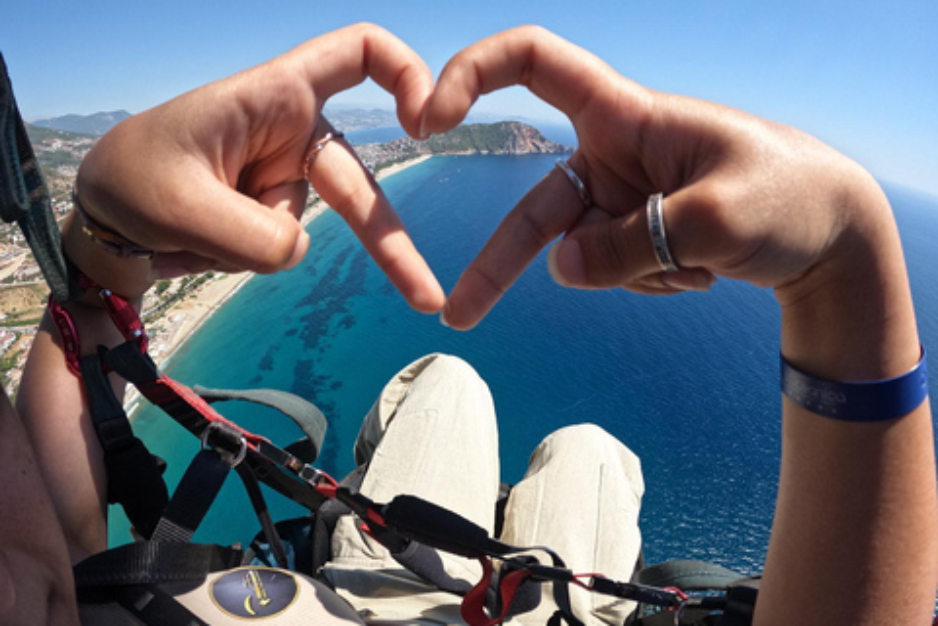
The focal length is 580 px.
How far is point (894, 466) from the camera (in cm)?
23.5
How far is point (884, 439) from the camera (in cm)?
23.4
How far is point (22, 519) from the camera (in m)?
0.235
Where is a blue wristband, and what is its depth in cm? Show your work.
Position in the image: (856, 394)
Edges: (782, 392), (927, 396)
Apparent size = √((927 − 782)² + (396 − 392)²) = 145 px
Real size ≈ 5.8 cm
Distance = focal length × real size ÷ apparent size = 580 × 5.8 ÷ 145 = 23.2 cm
